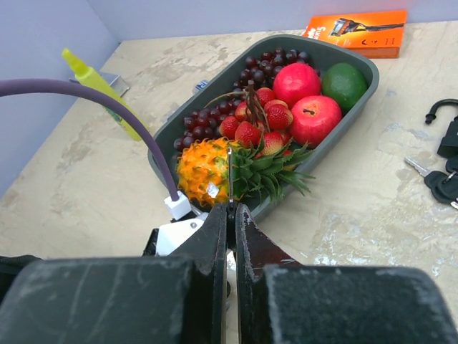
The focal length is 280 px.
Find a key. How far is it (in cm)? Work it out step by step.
Position in the image: (434, 178)
Edge pixels: (428, 186), (444, 173)
Span in pixels = √((444 - 428)² + (186 - 173)²) = 21 px
Actual span ≈ 2.6 cm
Distance = focal length × actual span / span in pixels = 280 × 2.6 / 21 = 34.7 cm
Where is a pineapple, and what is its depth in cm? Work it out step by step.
Position in the image: (202, 168)
Edge pixels: (178, 174), (290, 166)
Span in pixels = √((290 - 178)² + (174 - 166)²) = 112 px
Actual span ≈ 15.4 cm
Distance = focal length × actual span / span in pixels = 280 × 15.4 / 112 = 38.5 cm
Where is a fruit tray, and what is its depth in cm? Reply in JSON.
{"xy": [325, 54], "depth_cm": 47.7}
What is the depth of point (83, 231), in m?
0.518
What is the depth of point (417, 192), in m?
0.364
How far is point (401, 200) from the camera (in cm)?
36.6
